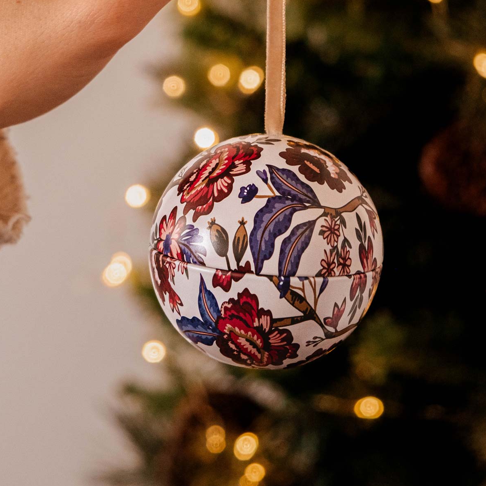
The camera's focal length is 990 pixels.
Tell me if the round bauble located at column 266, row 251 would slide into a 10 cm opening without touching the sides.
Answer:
Yep
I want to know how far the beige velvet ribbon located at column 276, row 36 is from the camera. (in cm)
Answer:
Depth: 33.4 cm.
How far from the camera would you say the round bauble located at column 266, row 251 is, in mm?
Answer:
About 303 mm from the camera.
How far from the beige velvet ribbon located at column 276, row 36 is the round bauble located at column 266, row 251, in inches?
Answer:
Approximately 3.0 in.
